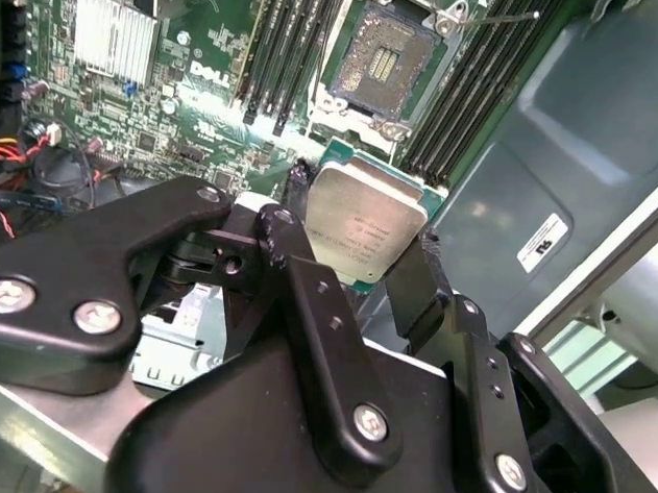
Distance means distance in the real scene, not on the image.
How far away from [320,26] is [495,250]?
0.171 meters

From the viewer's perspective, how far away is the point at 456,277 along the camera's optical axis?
274mm

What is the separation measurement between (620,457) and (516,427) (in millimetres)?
30

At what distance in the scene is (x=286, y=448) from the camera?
0.060 metres

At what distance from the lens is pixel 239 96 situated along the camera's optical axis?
0.898ft

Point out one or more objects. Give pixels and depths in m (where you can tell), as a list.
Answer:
- cpu (362,229): 0.147 m
- thin locking lever (506,18)

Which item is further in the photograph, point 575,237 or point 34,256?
point 575,237

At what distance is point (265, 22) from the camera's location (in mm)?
248

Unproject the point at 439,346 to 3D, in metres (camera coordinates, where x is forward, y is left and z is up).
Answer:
(0.111, -0.030, -0.027)

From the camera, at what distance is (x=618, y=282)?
0.351 meters

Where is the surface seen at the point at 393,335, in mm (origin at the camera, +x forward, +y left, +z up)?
(331, -52, -71)

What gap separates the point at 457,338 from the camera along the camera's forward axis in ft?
0.346

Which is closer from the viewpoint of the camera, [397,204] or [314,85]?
[397,204]

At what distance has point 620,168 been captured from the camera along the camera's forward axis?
18.0 cm

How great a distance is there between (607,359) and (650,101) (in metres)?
0.368

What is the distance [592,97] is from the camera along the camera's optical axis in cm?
21.5

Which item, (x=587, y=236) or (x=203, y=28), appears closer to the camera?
(x=587, y=236)

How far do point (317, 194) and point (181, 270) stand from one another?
56mm
